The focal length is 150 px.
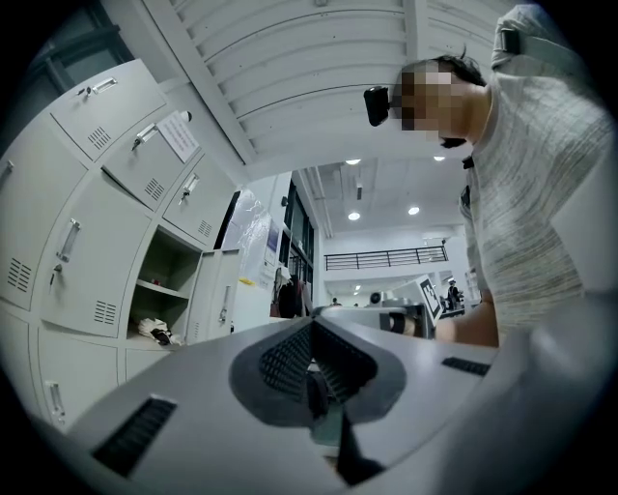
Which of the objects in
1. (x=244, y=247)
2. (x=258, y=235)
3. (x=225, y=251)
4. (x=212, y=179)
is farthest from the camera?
(x=258, y=235)

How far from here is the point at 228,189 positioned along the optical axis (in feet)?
2.45

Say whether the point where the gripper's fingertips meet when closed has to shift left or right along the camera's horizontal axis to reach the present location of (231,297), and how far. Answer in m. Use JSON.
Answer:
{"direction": "left", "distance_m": 0.277}

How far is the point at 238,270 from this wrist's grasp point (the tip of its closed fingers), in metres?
0.47

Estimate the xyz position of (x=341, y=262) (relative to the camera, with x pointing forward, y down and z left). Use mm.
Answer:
(5843, 624, -1322)

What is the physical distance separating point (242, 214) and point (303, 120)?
111.9 cm

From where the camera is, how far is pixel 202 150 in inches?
21.52

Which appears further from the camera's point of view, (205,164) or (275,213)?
(275,213)

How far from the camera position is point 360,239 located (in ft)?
19.76

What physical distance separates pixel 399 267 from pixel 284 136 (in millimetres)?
5762

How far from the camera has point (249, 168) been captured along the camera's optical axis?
1.46 meters

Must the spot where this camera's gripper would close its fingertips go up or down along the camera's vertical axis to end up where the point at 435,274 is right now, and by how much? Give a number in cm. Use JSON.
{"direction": "down", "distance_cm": 101.4}

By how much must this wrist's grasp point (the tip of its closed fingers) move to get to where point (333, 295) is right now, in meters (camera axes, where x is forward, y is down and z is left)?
(5.670, 1.929, -1.006)

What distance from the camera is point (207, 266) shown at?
541 millimetres

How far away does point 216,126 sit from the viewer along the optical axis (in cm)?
96.3

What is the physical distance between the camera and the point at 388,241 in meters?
5.67

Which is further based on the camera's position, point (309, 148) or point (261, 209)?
point (309, 148)

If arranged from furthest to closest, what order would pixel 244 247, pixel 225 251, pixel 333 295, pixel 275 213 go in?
pixel 333 295
pixel 275 213
pixel 244 247
pixel 225 251

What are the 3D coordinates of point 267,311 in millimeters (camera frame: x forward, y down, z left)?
(1025, 487, 309)

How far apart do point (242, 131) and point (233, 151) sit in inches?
11.29

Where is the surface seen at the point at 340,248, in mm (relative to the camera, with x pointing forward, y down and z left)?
(6051, 73, -1324)

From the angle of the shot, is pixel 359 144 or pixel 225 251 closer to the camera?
pixel 225 251

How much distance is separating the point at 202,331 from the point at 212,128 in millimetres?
1514

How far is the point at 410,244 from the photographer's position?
5358mm

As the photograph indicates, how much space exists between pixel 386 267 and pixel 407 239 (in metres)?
1.58

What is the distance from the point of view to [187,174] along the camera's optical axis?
487 mm

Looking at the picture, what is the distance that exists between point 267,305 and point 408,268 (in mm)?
5863
